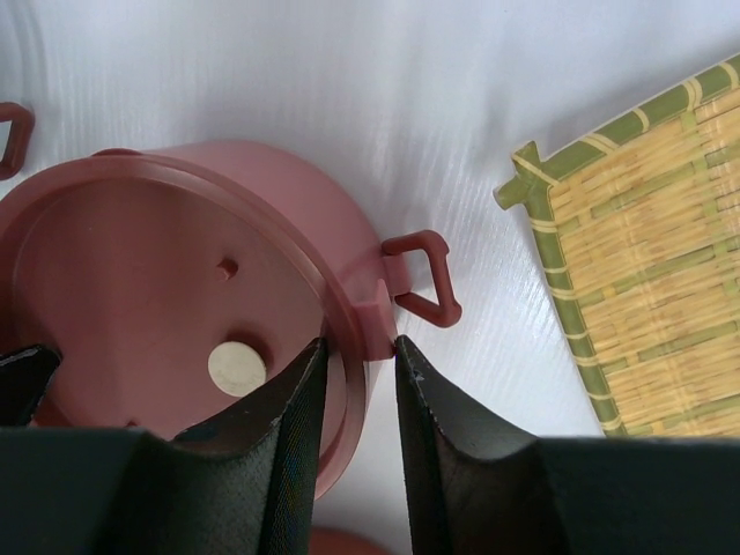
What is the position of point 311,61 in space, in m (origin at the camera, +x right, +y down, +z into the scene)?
(-0.023, -0.087, 0.179)

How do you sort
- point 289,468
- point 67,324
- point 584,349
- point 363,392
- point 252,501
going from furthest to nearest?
1. point 584,349
2. point 67,324
3. point 363,392
4. point 289,468
5. point 252,501

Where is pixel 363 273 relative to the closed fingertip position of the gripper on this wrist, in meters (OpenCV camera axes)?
(0.002, -0.023, 0.007)

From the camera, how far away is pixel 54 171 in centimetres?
13.5

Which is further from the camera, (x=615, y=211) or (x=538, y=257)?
(x=538, y=257)

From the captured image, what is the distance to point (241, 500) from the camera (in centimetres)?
5.0

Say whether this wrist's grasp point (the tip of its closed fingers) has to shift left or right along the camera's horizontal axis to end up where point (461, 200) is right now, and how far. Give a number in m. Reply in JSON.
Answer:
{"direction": "right", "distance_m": 0.042}

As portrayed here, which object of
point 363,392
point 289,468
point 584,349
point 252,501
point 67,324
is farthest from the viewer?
point 584,349

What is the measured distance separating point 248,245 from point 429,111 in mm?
90

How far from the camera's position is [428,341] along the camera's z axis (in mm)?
212

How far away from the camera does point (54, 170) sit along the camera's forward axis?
0.14 metres

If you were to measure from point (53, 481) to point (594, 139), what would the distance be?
0.17 metres

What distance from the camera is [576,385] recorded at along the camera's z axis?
206mm

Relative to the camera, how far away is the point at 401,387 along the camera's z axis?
0.13m

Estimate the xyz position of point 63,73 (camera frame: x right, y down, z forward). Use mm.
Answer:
(-137, -93, 200)

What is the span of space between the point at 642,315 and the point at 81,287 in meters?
0.21

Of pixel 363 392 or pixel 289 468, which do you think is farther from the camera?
pixel 363 392

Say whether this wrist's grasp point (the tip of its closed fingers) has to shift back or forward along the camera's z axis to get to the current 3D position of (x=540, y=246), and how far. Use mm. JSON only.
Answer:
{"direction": "forward", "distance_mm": 19}

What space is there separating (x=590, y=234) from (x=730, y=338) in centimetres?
7.6

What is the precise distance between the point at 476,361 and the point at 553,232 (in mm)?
73

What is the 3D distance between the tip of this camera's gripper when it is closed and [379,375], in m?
0.08

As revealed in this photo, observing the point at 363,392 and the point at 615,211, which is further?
the point at 615,211

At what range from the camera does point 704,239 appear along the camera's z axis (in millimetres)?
169

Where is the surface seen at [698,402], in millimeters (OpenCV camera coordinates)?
(141, 52, 191)

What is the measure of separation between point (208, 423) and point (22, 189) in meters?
0.11

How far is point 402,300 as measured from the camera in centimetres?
19.4

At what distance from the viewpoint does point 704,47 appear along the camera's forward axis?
15.3cm
